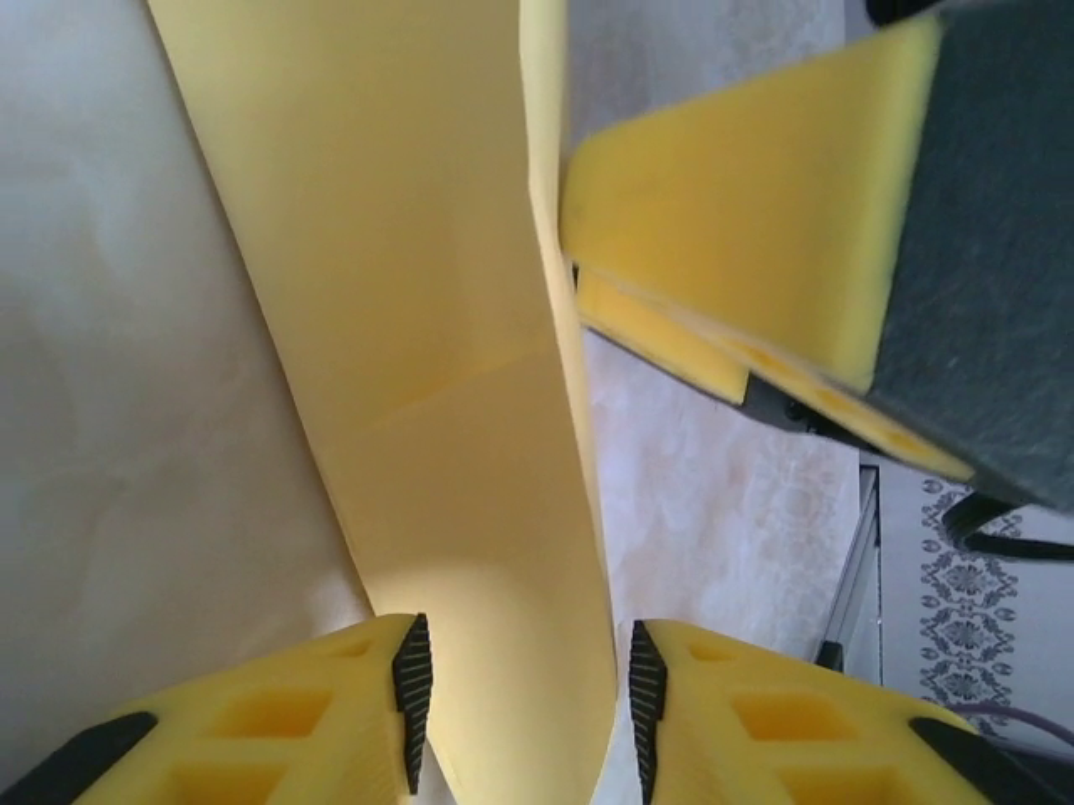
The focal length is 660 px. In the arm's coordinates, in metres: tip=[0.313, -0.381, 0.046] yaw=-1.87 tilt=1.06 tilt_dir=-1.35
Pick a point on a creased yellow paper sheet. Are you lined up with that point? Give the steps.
Creased yellow paper sheet: pixel (381, 155)
Spot straight below the gripper: (478, 635)
Error right in the picture ≈ -0.023 m
Error up in the picture ≈ 0.064 m
Picture right, in the arm's axes = (cos(yaw), sin(yaw)) = (cos(-1.87), sin(-1.87)) = (-0.295, -0.956)
Picture up, in the arm's axes = (-sin(yaw), cos(yaw)) = (0.956, -0.295)
Move = error right × picture right + error up × picture up = -0.023 × (-0.295, -0.956) + 0.064 × (0.956, -0.295) = (0.068, 0.003) m
Target = tip + move = (0.313, -0.381) + (0.068, 0.003) = (0.381, -0.378) m
Distance to move = √(0.068² + 0.003²) = 0.068 m
Lined up (within 0.02 m)? 0.068 ≥ 0.02, so no
